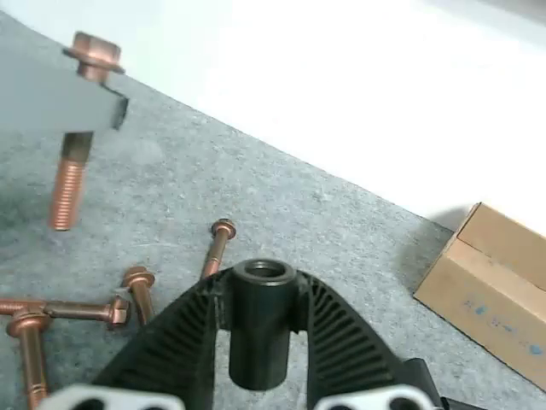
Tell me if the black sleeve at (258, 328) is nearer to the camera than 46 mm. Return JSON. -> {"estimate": false}
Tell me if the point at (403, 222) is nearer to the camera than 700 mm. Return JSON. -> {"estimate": true}
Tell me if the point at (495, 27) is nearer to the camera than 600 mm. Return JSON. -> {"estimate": true}
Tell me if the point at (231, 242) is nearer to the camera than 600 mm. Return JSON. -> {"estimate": true}
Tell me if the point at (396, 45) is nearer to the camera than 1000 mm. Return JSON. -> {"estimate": true}
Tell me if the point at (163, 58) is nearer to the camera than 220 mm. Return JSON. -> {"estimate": false}
